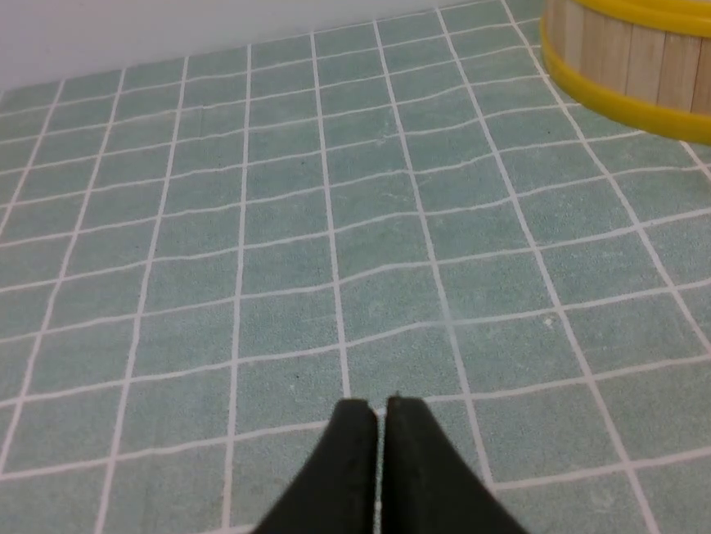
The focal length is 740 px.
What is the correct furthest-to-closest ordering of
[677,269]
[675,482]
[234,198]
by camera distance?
[234,198], [677,269], [675,482]

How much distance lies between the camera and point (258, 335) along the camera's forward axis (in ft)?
1.071

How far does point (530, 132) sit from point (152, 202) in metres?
0.217

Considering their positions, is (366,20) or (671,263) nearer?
(671,263)

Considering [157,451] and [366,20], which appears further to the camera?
[366,20]

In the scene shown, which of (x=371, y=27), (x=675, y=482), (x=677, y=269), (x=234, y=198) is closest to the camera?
(x=675, y=482)

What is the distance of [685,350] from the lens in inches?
11.13

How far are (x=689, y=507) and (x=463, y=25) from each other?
15.11 inches

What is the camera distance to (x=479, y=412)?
0.903 feet

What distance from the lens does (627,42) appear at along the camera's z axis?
15.11 inches

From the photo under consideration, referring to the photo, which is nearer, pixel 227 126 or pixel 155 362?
pixel 155 362

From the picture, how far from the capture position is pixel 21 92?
57.3 centimetres

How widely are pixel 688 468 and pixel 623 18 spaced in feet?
0.764

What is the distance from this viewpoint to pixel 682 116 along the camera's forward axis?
0.380 metres

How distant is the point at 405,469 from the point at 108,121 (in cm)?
47.5

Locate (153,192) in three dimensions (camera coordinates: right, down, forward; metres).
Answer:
(-0.118, -0.043, 0.433)

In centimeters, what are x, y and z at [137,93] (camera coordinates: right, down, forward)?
(-15.8, -12.6, 53.9)

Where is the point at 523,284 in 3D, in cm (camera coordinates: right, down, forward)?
(7.3, 0.8, 32.2)

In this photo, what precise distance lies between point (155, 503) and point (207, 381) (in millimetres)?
57

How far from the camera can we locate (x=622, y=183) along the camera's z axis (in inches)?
14.29

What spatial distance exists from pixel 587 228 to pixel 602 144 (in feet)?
0.234

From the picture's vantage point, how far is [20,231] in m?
0.427

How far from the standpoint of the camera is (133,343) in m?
0.338
